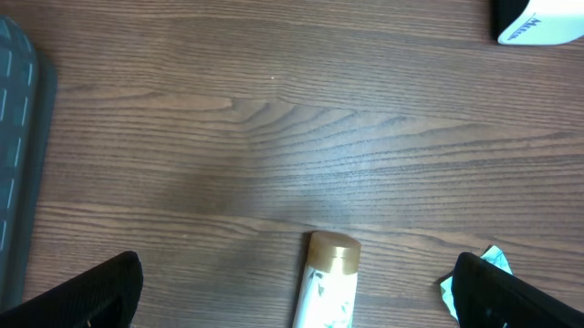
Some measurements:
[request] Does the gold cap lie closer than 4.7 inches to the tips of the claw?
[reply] no
